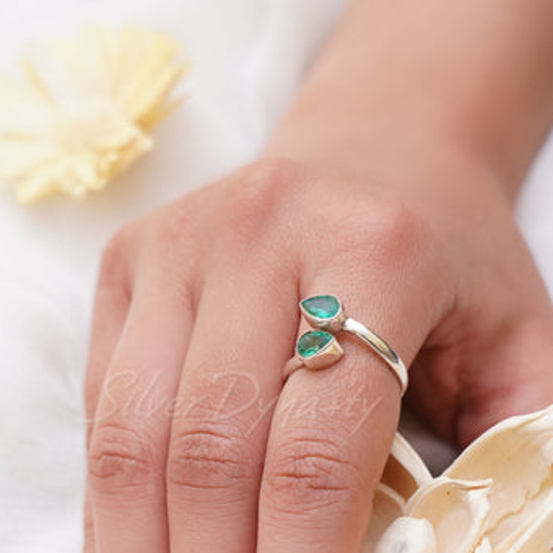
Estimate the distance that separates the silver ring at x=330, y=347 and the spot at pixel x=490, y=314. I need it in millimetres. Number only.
45

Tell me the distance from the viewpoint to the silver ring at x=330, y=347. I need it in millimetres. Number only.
280

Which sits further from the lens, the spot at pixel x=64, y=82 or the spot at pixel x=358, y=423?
spot at pixel x=64, y=82

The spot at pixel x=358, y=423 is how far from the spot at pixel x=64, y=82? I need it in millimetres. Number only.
146

